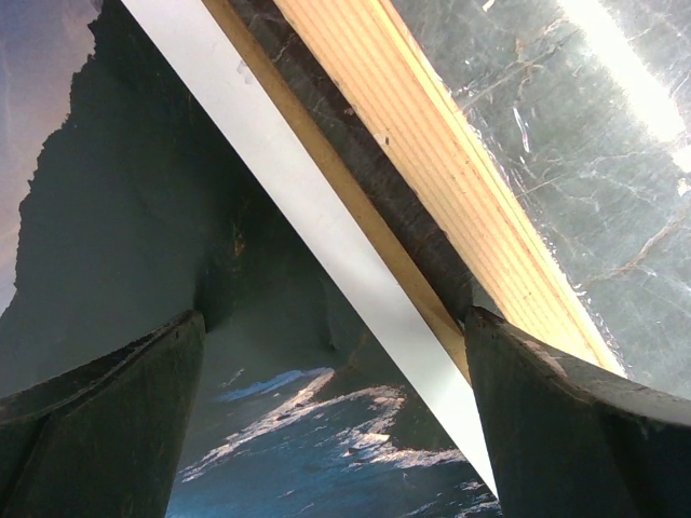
camera to the spot at pixel (518, 292) distance pls
In centimeters, please. Reply in plain English.
Approximately 14.1 centimetres.
Depth of the spot at pixel (239, 139) from the viewer (centimeters)? Reply in plain English.
Around 12.0 centimetres.
What's the z-distance of the spot at pixel (422, 46) from the camera (centimeters)? Reply in plain English.
Around 11.2 centimetres.
Range to the spot at pixel (640, 484) (centimeters)? Reply in plain English.
6.4 centimetres or so.
Between the spot at pixel (171, 223) and the spot at pixel (77, 30), what's closest to the camera? Reply in plain English.
The spot at pixel (77, 30) is closer to the camera.
Estimate the distance from the camera to the spot at pixel (669, 330). In centimeters, please. Reply in plain English.
Depth: 15.0 centimetres.
